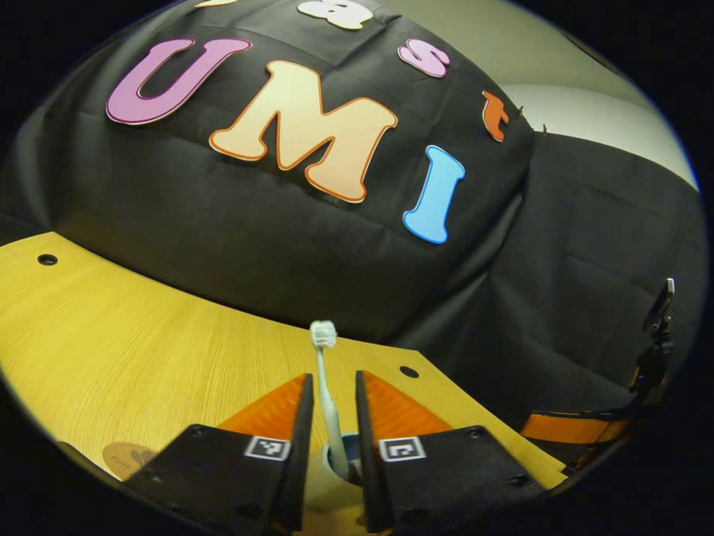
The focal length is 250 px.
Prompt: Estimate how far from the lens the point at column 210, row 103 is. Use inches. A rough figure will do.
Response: 12 inches

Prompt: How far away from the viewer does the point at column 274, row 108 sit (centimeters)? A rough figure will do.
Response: 37 centimeters

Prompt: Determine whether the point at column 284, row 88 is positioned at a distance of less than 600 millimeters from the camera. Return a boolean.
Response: true

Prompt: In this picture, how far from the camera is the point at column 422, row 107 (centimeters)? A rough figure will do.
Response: 48 centimeters

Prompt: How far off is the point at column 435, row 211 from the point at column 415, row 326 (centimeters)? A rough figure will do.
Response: 38 centimeters

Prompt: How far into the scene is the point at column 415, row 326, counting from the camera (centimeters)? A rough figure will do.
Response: 71 centimeters

